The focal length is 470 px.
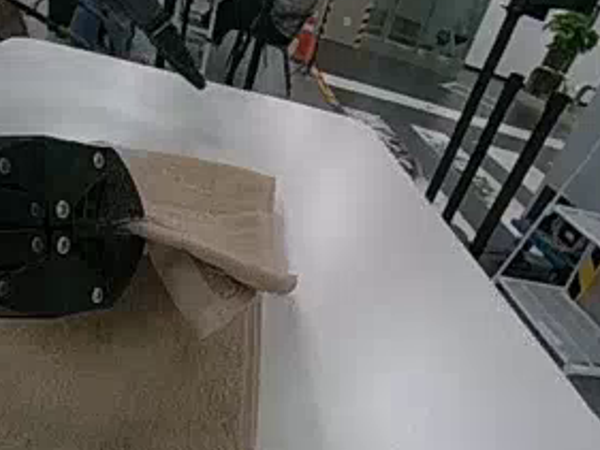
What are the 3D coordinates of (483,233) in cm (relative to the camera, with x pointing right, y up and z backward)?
(86.5, -4.0, -218.2)

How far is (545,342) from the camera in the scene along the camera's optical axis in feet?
6.08

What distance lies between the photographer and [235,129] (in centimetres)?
62.4

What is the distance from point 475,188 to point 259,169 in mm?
3110

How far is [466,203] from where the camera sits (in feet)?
9.97

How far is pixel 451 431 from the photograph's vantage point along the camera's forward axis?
28.1cm

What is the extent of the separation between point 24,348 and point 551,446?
315 millimetres

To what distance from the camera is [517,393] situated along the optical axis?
329 mm

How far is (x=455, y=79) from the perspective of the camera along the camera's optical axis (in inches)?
295.18

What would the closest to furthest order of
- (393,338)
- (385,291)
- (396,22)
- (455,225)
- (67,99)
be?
(393,338) < (385,291) < (67,99) < (455,225) < (396,22)

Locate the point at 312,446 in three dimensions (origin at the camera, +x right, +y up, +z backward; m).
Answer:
(0.007, -0.118, -0.246)

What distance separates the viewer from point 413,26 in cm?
735.3

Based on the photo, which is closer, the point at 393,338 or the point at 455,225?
the point at 393,338

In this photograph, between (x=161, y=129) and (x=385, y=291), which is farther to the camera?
(x=161, y=129)

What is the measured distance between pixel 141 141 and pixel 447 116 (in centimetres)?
534.0

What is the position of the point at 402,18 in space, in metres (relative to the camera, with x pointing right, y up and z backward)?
(1.605, 3.249, -7.229)

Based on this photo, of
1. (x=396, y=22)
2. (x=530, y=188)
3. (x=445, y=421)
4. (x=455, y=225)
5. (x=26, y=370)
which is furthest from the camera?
(x=396, y=22)

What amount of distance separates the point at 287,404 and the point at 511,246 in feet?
8.61

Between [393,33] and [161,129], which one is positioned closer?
[161,129]

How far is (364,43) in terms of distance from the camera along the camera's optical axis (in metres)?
7.34

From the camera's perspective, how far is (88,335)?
0.24 metres

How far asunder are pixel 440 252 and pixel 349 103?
4287 mm

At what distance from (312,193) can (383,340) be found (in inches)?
8.79
